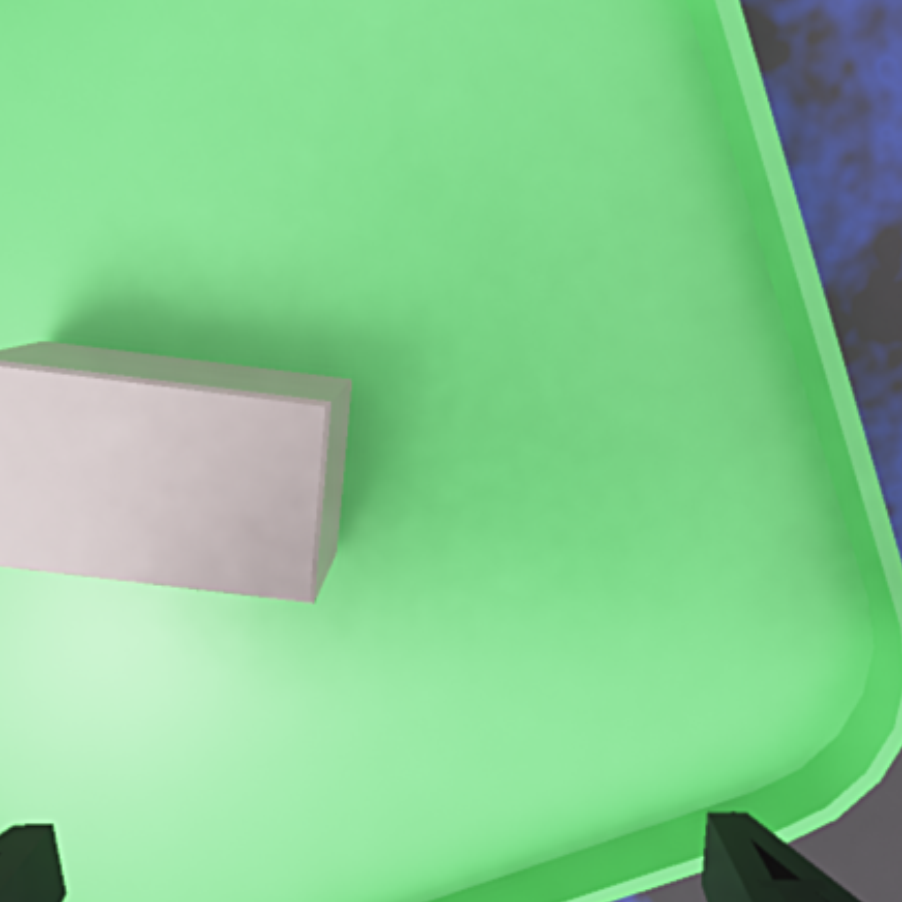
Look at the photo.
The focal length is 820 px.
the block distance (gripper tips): 55 millimetres
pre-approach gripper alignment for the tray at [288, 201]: left 14 millimetres, up 75 millimetres
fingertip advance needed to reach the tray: 40 millimetres
